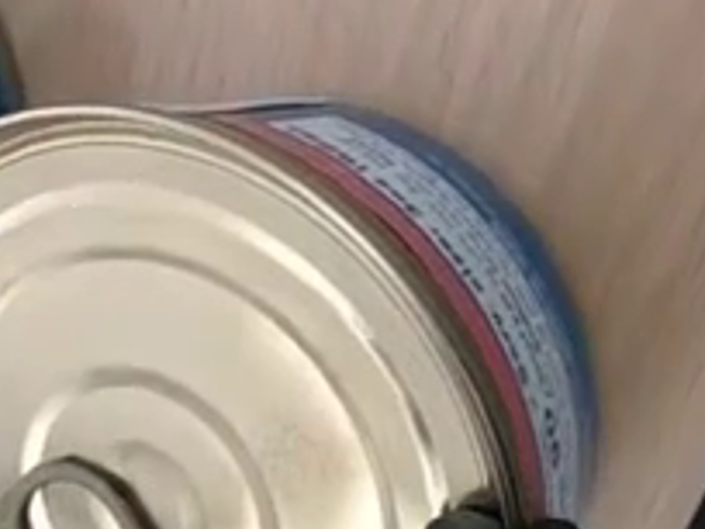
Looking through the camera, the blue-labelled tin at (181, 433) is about 0.116 m away.
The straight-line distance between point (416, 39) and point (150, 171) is 0.044 m.
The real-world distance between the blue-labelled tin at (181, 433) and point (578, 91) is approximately 0.060 m.
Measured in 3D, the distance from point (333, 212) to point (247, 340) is 0.016 m.
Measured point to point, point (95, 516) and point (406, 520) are 0.036 m apart.
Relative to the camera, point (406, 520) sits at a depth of 0.108 m.
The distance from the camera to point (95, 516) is 0.121 m.
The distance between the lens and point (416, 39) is 0.140 m.
